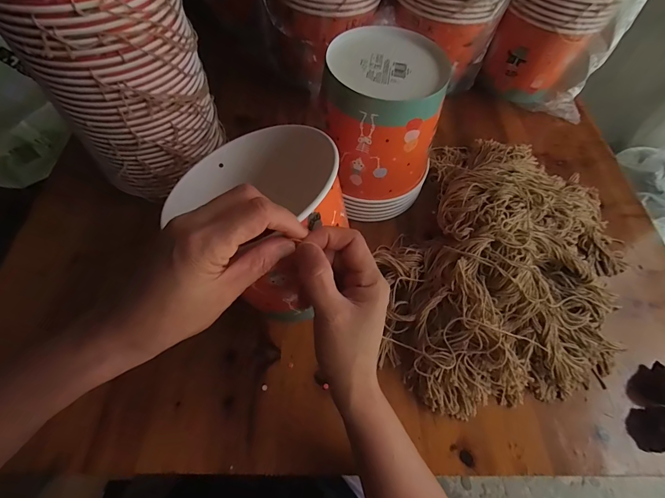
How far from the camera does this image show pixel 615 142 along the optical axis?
1.103m

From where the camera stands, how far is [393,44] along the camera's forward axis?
1.206 ft

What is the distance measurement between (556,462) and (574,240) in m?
0.264

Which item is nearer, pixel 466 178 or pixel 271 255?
pixel 271 255

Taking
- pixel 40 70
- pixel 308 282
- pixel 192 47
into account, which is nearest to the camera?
pixel 308 282

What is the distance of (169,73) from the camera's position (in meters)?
0.346

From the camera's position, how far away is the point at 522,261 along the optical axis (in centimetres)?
37.1

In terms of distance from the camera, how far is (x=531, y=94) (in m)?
0.586

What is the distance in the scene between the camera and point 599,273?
445 mm

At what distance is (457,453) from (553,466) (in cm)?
9.2

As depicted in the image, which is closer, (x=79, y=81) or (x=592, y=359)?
(x=79, y=81)

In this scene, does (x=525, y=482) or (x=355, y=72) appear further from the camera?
(x=525, y=482)

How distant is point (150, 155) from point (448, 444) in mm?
450

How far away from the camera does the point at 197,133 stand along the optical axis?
0.423 metres

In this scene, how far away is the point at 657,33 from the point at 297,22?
2.807 feet

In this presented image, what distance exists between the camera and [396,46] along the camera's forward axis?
0.367 metres

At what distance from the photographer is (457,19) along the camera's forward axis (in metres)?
0.473

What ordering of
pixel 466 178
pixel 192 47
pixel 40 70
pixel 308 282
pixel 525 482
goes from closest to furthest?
pixel 308 282 → pixel 40 70 → pixel 192 47 → pixel 466 178 → pixel 525 482

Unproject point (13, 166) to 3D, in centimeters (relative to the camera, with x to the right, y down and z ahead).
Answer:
(-64.6, -16.7, 69.1)

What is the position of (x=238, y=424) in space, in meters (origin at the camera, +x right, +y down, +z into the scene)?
(-0.093, 0.174, 0.338)

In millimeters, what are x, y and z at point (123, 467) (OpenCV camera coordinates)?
(-194, 203, 316)

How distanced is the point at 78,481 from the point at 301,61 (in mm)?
777

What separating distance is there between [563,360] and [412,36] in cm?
37.6
